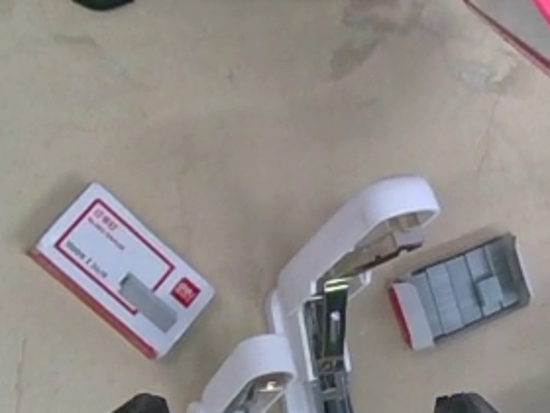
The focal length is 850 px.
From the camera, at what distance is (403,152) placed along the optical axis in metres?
0.432

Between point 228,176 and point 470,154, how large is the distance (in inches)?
5.48

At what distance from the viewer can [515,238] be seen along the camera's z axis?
45.5cm

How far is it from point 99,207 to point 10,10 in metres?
0.089

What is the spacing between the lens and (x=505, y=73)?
46.7cm

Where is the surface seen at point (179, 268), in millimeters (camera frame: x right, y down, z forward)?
(-39, 27, 359)

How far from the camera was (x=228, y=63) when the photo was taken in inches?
15.70

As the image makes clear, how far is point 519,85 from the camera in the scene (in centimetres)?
47.0

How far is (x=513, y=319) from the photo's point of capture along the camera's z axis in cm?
44.8

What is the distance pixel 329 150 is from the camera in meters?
0.415

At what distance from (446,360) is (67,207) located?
20.2 cm

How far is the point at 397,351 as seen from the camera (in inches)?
16.36

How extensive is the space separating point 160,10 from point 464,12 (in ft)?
0.559

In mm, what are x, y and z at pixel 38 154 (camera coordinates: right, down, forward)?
(-95, -20, 358)

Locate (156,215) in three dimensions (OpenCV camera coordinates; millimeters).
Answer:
(-50, 5, 375)

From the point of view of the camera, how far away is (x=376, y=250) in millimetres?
309
